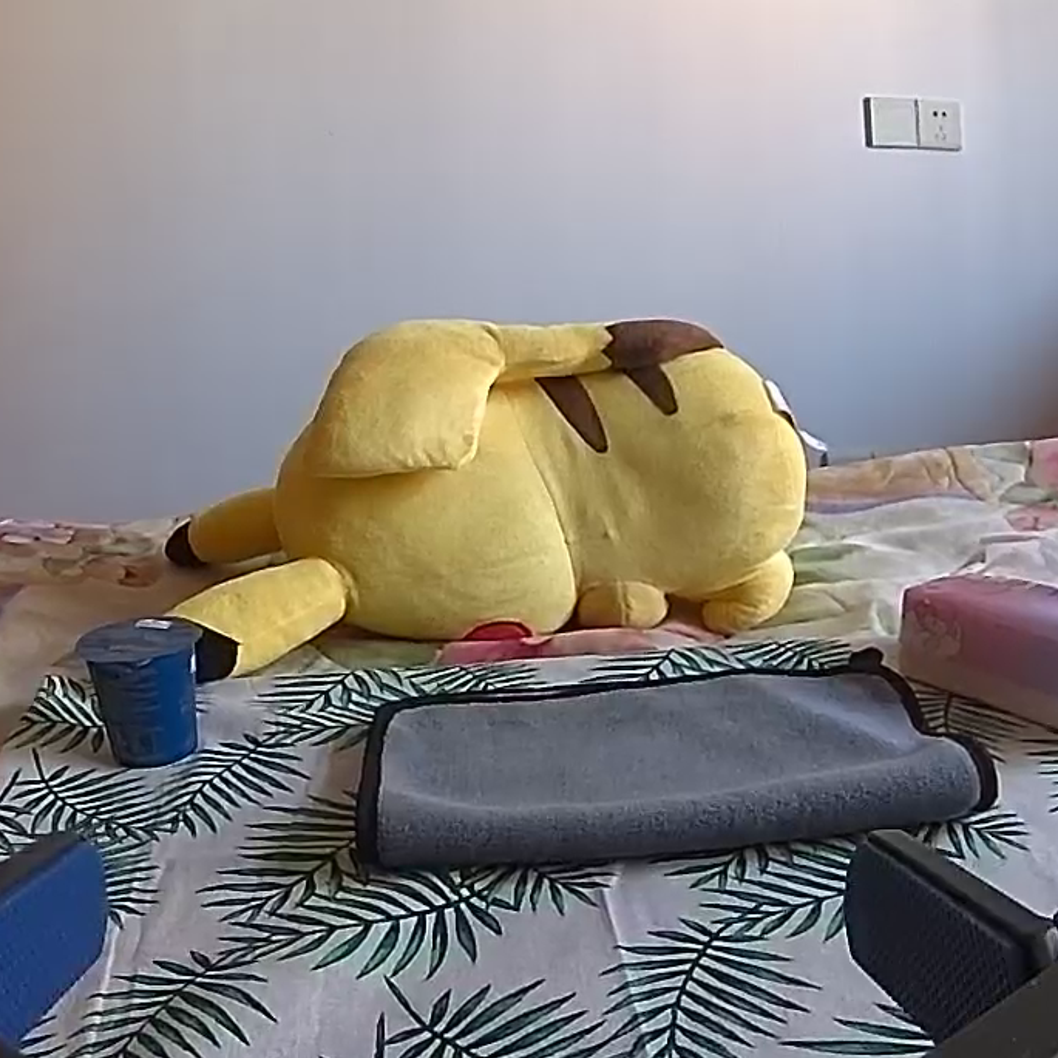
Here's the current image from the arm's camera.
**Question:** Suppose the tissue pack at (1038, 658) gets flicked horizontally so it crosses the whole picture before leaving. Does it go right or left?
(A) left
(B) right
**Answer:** A

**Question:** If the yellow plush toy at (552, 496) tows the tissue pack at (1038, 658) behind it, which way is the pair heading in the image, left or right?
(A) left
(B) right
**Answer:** A

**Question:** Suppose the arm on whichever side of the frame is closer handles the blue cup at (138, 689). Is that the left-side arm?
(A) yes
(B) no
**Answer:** A

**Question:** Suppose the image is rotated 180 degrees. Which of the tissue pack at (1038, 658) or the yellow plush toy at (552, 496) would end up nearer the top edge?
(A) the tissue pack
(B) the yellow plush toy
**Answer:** A

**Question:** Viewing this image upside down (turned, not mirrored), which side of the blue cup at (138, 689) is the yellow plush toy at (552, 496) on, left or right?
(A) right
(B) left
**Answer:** B

